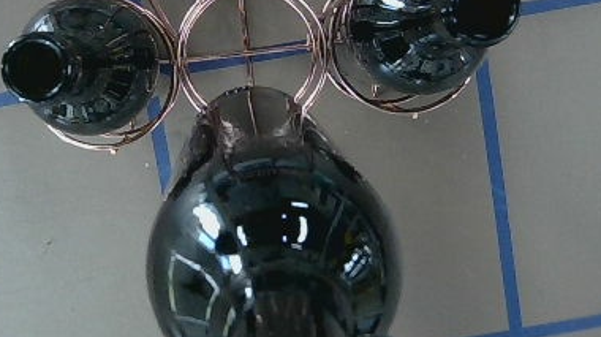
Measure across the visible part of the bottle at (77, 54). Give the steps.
Actual span ~ 6.9 cm
Edges: (35, 16), (140, 111)
Span in pixels = sqrt((140 - 35)**2 + (111 - 16)**2) = 142 px
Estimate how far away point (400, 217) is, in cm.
53.8
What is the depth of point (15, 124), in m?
0.528
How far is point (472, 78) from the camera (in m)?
0.528
